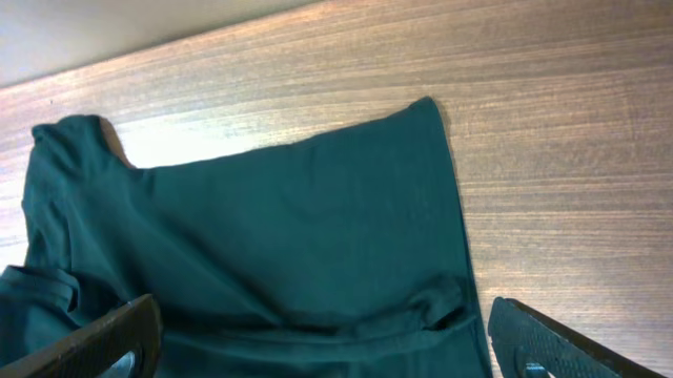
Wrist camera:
1. In terms of depth, which comes first from the camera: the spot at pixel [119, 81] or the spot at pixel [550, 132]?
the spot at pixel [550, 132]
2. Between the spot at pixel [655, 144] and the spot at pixel [119, 81], how far is it in millimeters?
582 mm
3. How far back from the lens is the spot at pixel [365, 353] in millimeters?
311 mm
4. From the camera, how far is the spot at pixel [353, 360] in millimeters?
313 mm
5. Camera-wise, the spot at pixel [655, 144] or the spot at pixel [57, 201], which is closer?
the spot at pixel [655, 144]
